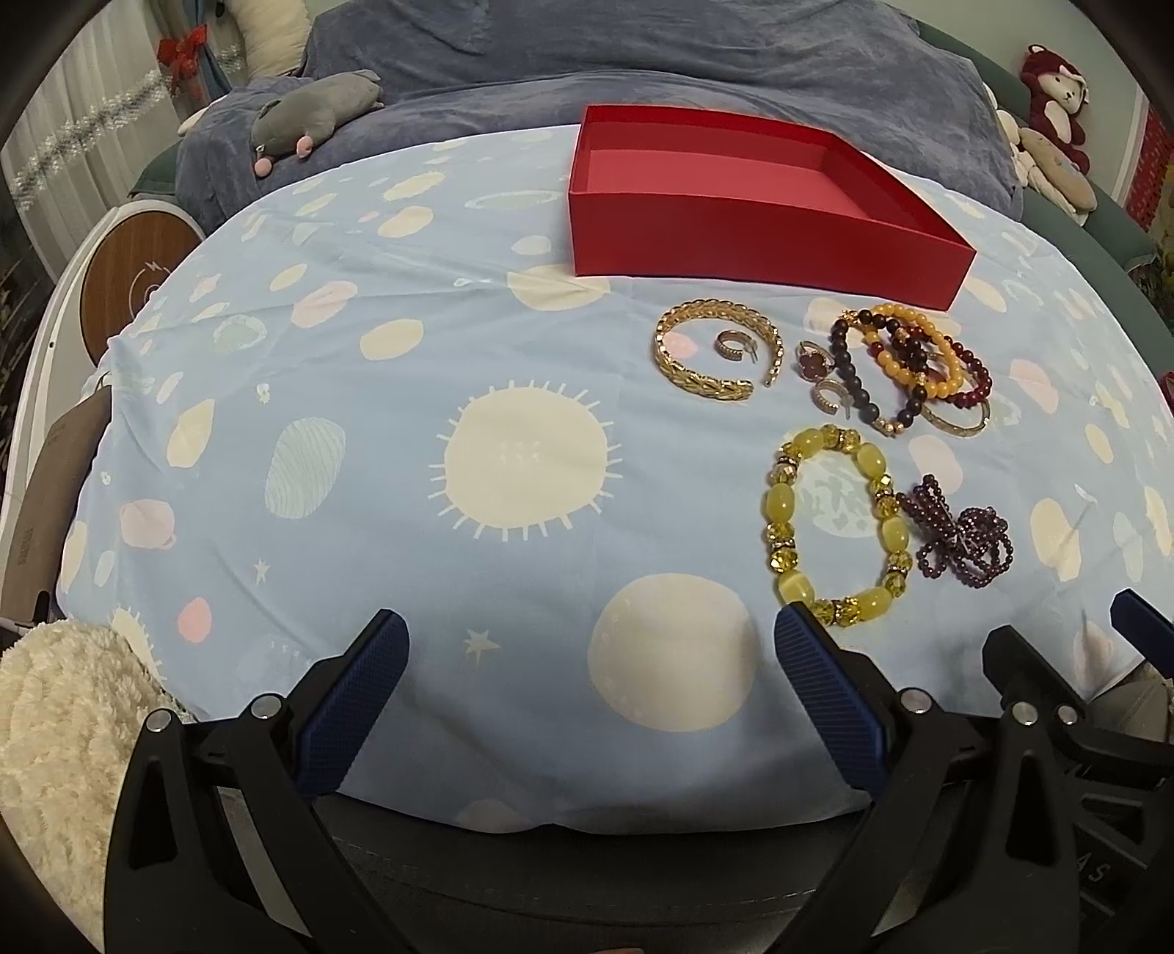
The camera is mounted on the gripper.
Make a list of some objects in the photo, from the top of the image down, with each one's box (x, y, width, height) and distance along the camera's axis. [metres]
red box: [569, 105, 406, 205], 0.282 m
gold bangle: [652, 299, 132, 102], 0.173 m
black bead bracelet: [829, 310, 98, 127], 0.176 m
gold ring: [714, 329, 43, 33], 0.187 m
gold ring: [795, 341, 39, 42], 0.178 m
yellow bead bracelet: [764, 424, 150, 203], 0.128 m

